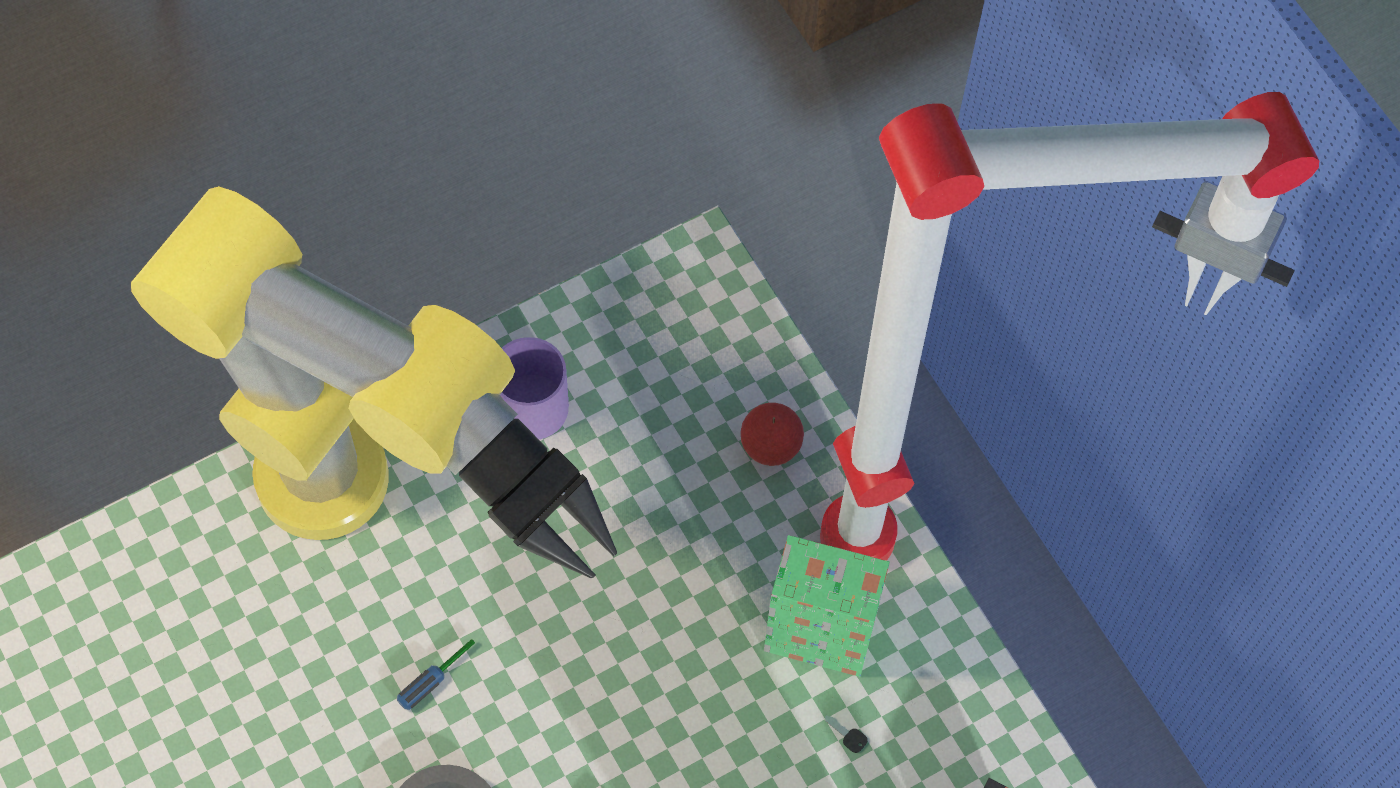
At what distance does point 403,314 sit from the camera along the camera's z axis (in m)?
3.372

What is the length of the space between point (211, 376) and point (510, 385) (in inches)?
35.44

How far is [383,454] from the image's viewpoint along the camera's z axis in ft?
8.178

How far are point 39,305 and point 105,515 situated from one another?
958 mm

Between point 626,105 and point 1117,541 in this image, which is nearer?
point 1117,541

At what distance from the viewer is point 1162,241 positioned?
8.150 ft

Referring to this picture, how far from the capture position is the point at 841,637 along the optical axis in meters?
2.347

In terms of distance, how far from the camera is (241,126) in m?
3.493

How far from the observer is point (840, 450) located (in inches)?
91.09

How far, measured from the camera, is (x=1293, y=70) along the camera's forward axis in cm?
209.1

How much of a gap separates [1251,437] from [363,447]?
0.917m

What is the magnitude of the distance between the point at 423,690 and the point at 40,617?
400 mm

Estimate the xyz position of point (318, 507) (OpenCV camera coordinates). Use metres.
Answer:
(-0.388, 0.115, 2.464)

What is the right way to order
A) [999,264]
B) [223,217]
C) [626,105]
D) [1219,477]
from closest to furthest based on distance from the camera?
[223,217] → [1219,477] → [999,264] → [626,105]

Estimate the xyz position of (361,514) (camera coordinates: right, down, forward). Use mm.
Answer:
(-345, 123, 2467)

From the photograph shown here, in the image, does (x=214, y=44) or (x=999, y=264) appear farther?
(x=214, y=44)

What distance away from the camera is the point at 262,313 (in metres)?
2.127
